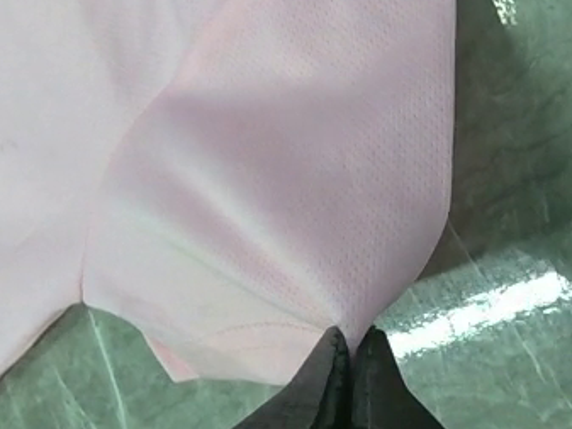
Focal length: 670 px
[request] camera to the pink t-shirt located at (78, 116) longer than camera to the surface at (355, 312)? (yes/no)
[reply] Yes
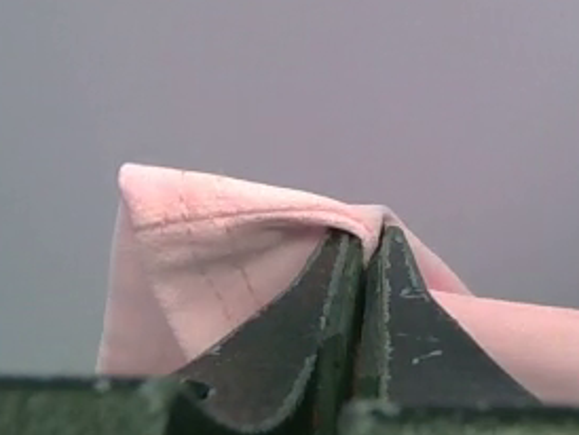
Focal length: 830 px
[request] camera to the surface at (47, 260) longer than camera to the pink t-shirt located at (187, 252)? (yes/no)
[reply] Yes
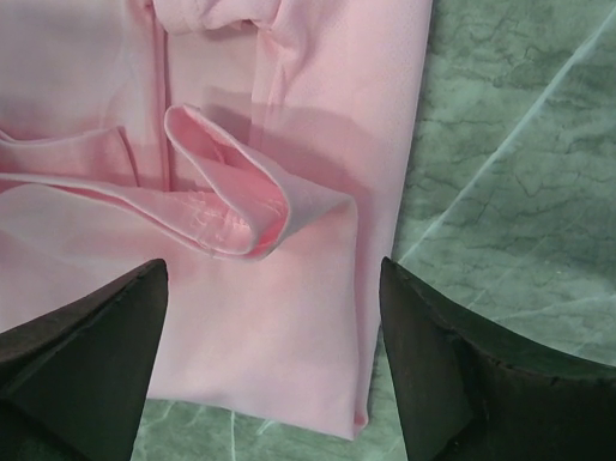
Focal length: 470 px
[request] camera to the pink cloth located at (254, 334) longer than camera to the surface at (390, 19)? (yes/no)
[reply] Yes
